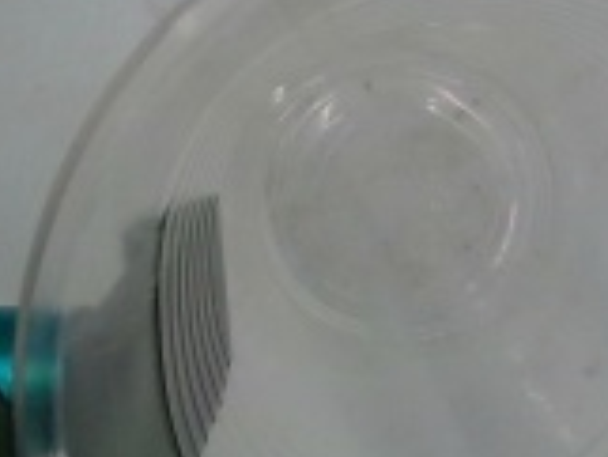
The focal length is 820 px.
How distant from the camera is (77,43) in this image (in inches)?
9.36

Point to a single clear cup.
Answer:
(519, 273)

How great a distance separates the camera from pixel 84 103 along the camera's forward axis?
0.23 meters

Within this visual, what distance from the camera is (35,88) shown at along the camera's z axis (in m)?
0.23

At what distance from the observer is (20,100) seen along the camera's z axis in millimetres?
235

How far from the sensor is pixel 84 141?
0.23 meters

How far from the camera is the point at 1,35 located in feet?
0.79
